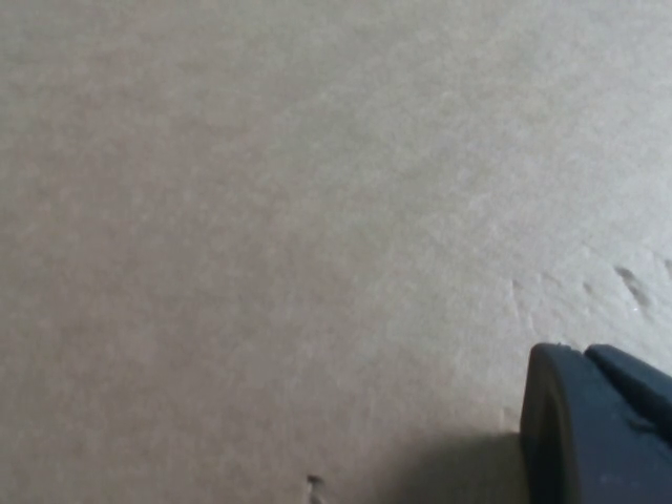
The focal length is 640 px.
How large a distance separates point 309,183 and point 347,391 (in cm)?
6.0

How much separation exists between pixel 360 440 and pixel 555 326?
5.9 cm

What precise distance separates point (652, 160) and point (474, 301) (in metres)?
0.094

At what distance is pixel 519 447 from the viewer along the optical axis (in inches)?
5.24

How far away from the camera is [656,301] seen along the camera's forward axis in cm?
17.0

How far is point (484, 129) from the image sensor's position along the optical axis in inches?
7.82

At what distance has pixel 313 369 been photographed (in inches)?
5.30

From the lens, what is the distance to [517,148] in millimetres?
196

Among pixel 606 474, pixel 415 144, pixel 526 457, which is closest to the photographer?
pixel 606 474

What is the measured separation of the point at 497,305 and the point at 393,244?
29mm

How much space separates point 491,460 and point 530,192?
8.4 centimetres

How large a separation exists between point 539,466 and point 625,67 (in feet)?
0.590

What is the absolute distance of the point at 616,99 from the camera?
0.224m

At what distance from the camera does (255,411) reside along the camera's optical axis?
128 millimetres

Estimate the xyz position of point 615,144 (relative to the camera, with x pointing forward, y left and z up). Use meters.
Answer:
(0.208, -0.090, 0.037)

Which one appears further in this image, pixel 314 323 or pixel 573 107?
pixel 573 107

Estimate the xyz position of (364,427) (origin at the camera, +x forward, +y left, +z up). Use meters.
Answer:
(0.129, -0.005, -0.034)

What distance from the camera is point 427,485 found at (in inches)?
4.89

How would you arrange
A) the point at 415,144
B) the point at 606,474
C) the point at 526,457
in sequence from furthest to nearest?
the point at 415,144, the point at 526,457, the point at 606,474

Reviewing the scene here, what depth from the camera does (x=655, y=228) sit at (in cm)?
18.6

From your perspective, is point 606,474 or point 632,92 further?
point 632,92

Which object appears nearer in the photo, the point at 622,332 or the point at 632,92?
the point at 622,332

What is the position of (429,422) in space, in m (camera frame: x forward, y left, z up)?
(0.133, -0.019, -0.034)
